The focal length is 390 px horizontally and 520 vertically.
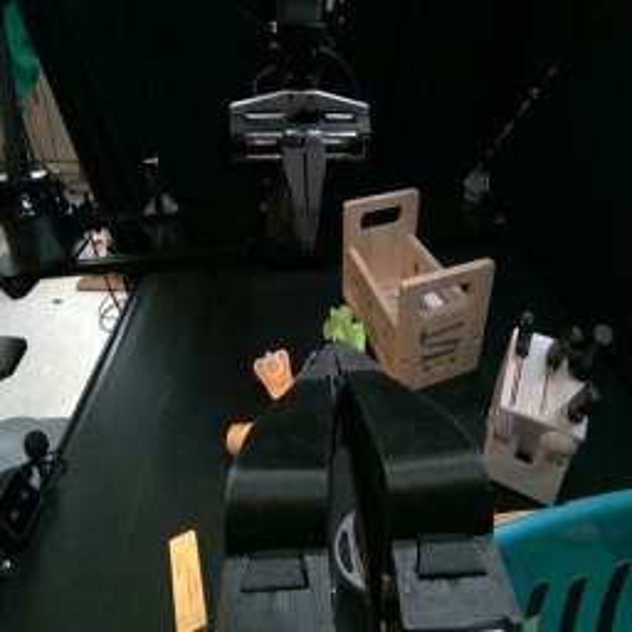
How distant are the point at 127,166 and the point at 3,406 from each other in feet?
3.585

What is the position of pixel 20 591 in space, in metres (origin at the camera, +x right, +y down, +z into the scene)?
(-0.280, 0.196, 0.363)

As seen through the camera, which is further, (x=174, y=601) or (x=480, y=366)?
(x=480, y=366)

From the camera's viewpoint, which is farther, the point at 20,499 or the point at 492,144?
the point at 492,144

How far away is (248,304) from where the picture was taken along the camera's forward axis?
2.188 ft

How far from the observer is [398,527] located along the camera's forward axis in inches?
2.86

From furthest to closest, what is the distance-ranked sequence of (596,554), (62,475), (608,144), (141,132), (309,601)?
(141,132)
(608,144)
(62,475)
(596,554)
(309,601)

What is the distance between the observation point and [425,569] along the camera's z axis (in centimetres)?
7.0

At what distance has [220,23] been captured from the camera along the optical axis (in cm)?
76.8

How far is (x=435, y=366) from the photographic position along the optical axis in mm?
495

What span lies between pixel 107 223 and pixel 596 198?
36.96 inches

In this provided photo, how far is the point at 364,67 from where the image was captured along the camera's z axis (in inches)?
32.40

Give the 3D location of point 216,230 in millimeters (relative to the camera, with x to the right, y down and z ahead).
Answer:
(-226, -138, 860)

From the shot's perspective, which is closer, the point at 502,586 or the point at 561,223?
the point at 502,586

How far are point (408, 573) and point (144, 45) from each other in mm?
917

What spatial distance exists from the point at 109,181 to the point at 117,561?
2.310 ft

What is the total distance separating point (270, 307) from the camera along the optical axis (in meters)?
0.659

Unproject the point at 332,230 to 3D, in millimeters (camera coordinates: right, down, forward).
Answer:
(29, -128, 800)

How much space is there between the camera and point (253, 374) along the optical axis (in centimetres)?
54.9

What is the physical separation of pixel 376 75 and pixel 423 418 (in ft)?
2.785

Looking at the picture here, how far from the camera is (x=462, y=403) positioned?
488mm

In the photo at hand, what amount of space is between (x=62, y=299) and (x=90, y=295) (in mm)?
130

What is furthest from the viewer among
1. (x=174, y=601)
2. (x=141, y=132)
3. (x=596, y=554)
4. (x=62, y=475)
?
(x=141, y=132)
